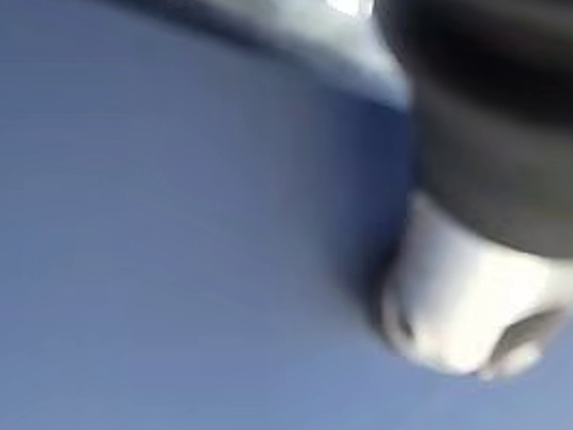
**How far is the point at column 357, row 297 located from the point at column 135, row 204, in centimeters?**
4.2 cm

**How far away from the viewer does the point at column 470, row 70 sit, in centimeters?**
6.0 cm

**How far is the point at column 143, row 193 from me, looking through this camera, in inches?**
3.5 in

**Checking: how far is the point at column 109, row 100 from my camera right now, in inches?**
3.2 in

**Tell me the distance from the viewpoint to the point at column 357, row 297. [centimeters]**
11.2 cm

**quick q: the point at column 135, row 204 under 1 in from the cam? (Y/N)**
N

